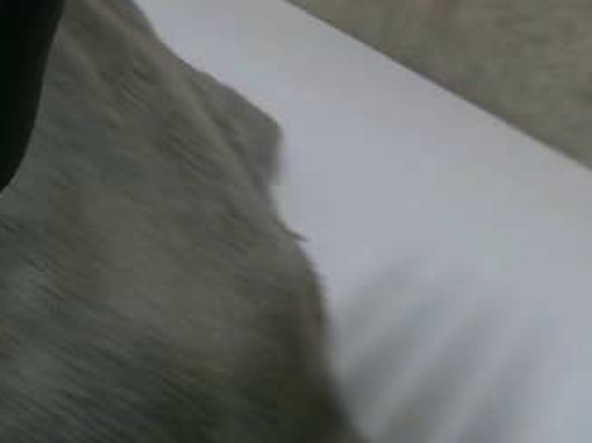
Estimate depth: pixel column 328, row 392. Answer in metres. Around 0.291 metres
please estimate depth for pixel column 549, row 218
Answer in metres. Around 0.503 metres
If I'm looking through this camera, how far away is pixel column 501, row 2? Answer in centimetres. Around 63.9 centimetres
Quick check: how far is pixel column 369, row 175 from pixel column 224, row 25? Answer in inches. Around 9.5 inches
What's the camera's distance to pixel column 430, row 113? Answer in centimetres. Around 60.9 centimetres
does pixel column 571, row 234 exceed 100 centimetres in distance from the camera Nope
